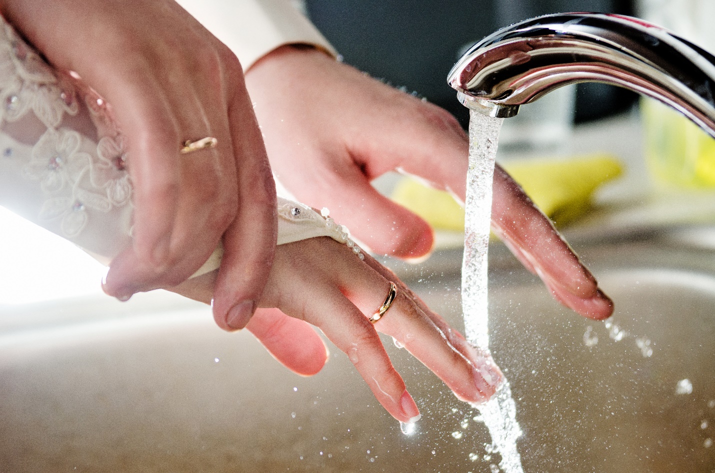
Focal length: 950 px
- What's the z-distance of the thin gold ring at column 385, row 303 from the camera? Measure in inches.
- 16.2 in
- Compute the real length of the thin gold ring at column 385, row 303. Measure in inches.
- 0.7 in
